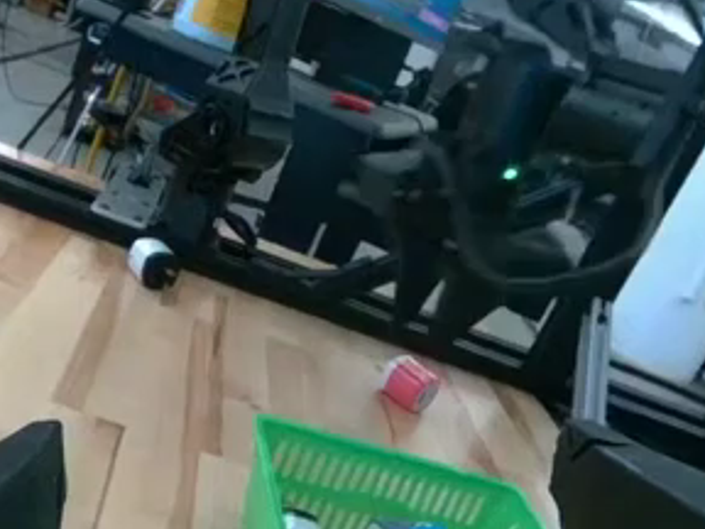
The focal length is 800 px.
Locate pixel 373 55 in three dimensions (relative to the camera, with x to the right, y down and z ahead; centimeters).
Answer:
(2.7, -33.2, 130.4)

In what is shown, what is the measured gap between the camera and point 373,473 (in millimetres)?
397

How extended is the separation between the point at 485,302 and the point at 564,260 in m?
0.061

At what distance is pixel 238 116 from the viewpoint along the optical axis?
63.7 cm

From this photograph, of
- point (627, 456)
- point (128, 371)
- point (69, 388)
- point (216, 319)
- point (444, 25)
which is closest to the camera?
point (627, 456)

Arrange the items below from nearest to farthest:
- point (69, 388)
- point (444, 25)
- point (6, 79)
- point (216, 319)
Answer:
point (69, 388), point (216, 319), point (444, 25), point (6, 79)

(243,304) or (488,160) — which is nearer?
(488,160)

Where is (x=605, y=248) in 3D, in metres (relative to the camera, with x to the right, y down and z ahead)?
(0.215, -0.012, 0.725)

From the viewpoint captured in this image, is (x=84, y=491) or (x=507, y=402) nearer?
(x=84, y=491)

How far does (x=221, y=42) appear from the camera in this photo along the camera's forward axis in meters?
1.021

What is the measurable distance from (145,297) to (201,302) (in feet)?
0.180

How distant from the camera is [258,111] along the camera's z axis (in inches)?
25.19

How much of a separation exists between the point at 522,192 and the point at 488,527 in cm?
21.3

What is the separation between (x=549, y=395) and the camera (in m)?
0.754

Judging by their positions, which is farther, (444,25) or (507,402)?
(444,25)

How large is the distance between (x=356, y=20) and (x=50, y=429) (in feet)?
3.973

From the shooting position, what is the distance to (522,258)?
498 mm

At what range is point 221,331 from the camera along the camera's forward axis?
23.39 inches

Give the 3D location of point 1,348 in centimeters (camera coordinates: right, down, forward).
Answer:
(-20.5, 4.9, 43.7)

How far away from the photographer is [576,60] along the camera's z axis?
508mm

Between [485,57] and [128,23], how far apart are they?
25.67 inches

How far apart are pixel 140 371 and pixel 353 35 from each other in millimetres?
899

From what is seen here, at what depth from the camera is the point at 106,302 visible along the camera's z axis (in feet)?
1.833
